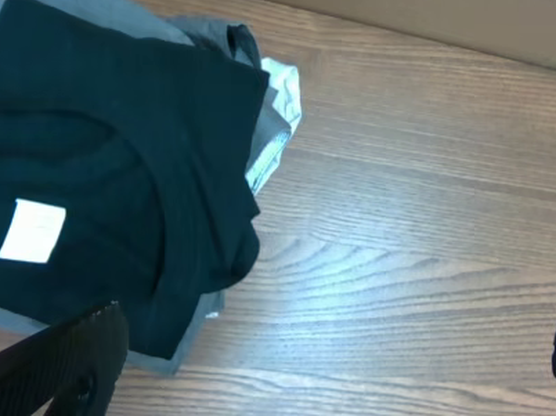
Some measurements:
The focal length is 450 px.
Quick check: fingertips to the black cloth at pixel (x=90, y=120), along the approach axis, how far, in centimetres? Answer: 20.4 centimetres
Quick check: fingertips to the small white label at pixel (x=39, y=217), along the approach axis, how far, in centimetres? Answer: 15.5 centimetres
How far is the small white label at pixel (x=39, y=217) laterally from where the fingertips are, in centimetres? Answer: left 18.1 centimetres
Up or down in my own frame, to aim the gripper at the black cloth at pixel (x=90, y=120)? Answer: down
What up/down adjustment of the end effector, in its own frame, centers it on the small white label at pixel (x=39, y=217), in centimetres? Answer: down 7.2 centimetres
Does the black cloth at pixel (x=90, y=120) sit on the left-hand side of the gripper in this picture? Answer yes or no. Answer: yes
